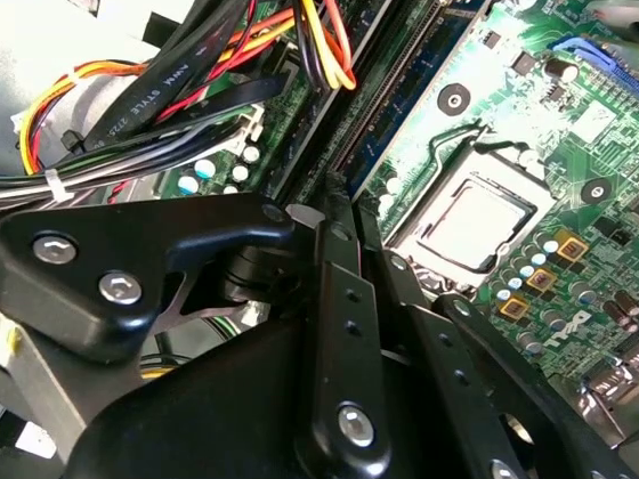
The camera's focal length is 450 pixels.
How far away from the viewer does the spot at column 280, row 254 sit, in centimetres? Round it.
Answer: About 11 cm.
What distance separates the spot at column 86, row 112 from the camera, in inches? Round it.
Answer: About 7 in.
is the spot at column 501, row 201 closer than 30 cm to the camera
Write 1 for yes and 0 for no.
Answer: 1
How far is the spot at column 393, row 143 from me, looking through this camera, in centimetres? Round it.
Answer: About 16 cm.
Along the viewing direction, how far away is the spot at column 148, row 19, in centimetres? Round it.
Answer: About 11 cm.
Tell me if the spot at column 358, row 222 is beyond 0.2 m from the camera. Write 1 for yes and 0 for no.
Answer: 0
